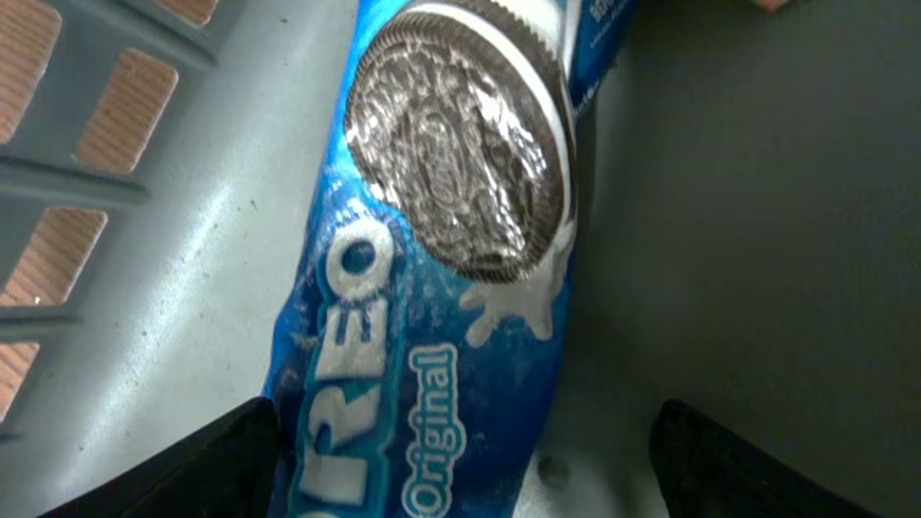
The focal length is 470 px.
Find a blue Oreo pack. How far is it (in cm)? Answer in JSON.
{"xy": [418, 350], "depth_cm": 8.3}
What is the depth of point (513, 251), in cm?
8.0
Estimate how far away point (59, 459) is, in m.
0.13
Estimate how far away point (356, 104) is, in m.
0.08
